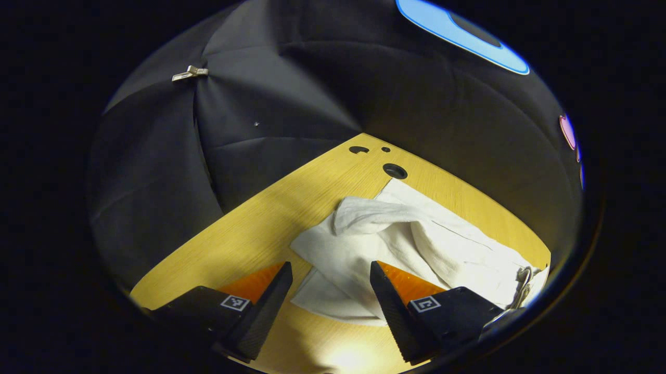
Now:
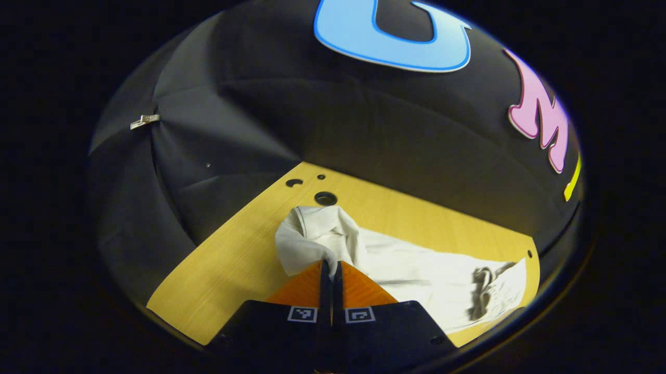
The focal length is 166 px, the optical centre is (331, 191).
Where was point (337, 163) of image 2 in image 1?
[403, 140]
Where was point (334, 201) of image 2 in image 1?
[403, 176]
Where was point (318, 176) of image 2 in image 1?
[383, 148]
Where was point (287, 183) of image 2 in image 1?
[350, 149]
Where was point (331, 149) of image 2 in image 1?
[405, 122]
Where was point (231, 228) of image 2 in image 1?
[283, 190]
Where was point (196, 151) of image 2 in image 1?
[245, 107]
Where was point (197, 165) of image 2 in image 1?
[244, 123]
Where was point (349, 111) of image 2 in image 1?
[433, 86]
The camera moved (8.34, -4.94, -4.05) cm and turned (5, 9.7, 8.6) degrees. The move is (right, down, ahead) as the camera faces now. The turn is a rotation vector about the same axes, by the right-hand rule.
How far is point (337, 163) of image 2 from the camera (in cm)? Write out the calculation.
In image 1: (403, 140)
Lens distortion: too large to triangulate
Estimated depth ~ 43.0 cm
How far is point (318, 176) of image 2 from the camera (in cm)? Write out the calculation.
In image 1: (383, 148)
Lens distortion: too large to triangulate
Estimated depth ~ 45.3 cm
